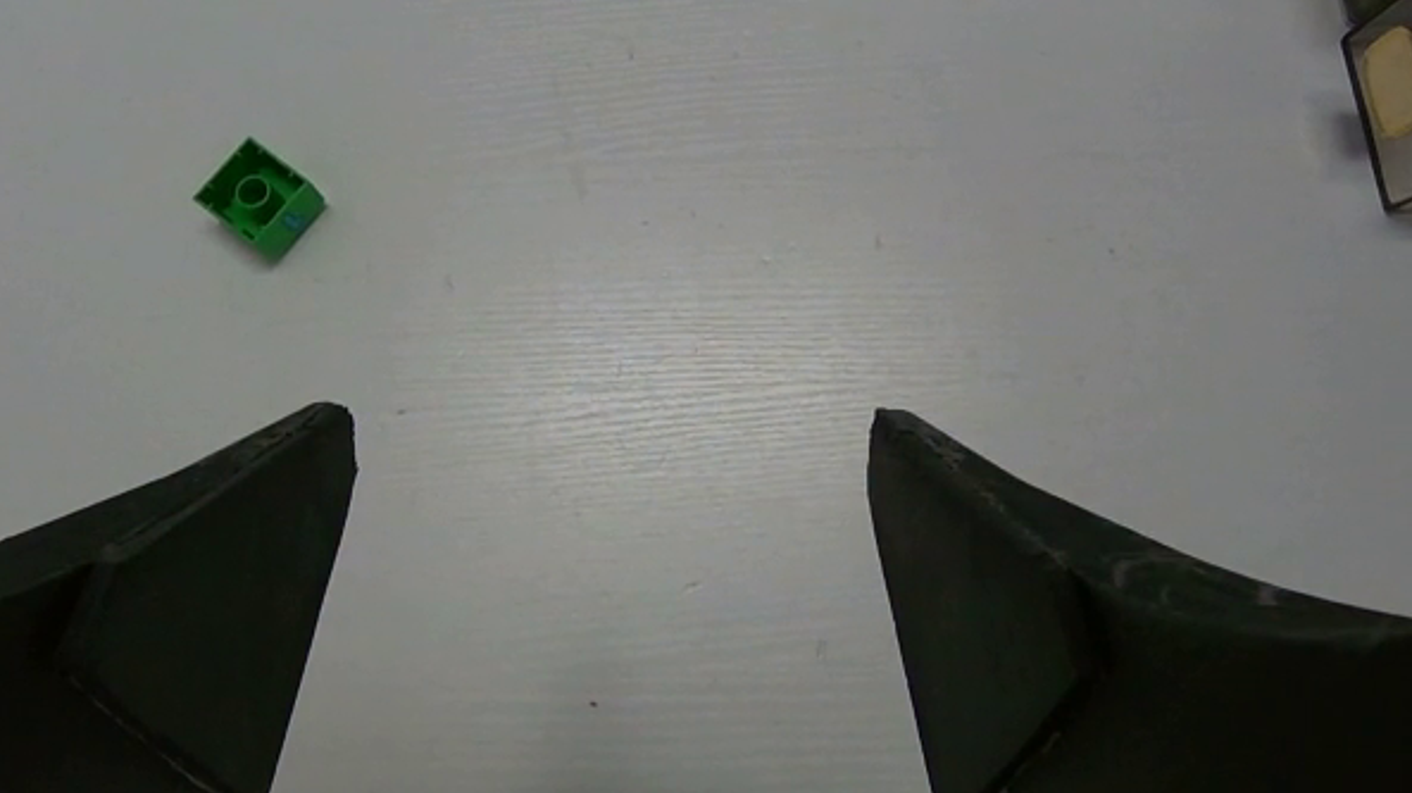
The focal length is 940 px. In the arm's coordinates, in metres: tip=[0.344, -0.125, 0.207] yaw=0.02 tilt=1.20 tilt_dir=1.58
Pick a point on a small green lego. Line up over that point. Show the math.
Small green lego: at (258, 196)
Spot straight below the gripper: (613, 540)
Gap right in the picture ≈ -0.139 m
Gap up in the picture ≈ 0.128 m
Picture right, in the arm's axes = (cos(yaw), sin(yaw)) = (cos(0.02), sin(0.02)) = (1.000, 0.020)
Picture up, in the arm's axes = (-sin(yaw), cos(yaw)) = (-0.020, 1.000)
Move = gap right × picture right + gap up × picture up = -0.139 × (1.000, 0.020) + 0.128 × (-0.020, 1.000) = (-0.142, 0.125) m
Goal = tip + move = (0.344, -0.125) + (-0.142, 0.125) = (0.202, 0.000) m
Distance to move = √((-0.142)² + 0.125²) = 0.189 m
Already lined up (within 0.02 m)? 0.189 ≥ 0.02, so no
